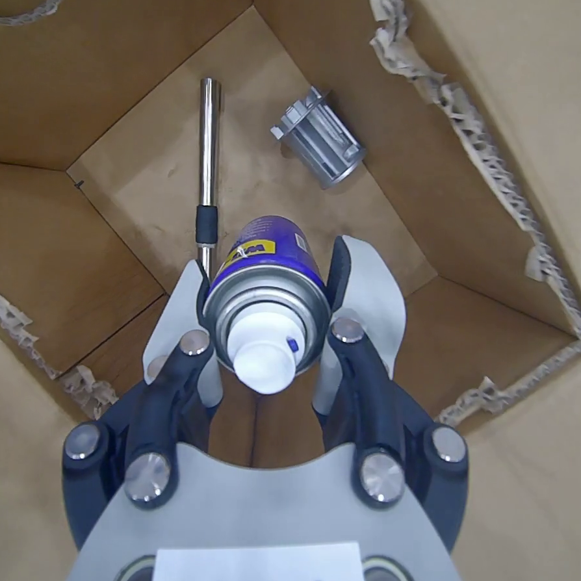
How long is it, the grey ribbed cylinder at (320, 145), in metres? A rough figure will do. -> Around 0.07 m, longest side.
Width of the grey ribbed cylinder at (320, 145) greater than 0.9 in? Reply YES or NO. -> YES.
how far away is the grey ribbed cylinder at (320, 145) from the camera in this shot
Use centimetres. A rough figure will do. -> Maybe 24 cm.
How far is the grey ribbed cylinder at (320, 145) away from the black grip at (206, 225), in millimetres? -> I get 115 mm.
